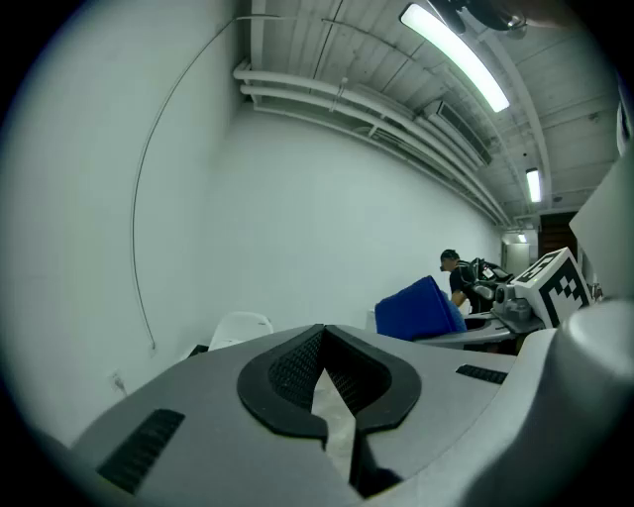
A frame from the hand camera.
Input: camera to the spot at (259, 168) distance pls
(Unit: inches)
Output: 52.4 in
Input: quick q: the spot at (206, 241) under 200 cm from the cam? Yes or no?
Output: yes
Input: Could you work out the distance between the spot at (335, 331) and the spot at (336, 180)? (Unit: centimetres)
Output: 164.8 cm
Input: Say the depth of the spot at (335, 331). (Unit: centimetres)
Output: 9.8 cm
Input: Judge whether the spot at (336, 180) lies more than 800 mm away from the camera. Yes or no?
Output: yes
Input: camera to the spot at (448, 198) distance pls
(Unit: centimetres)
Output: 196.1 cm
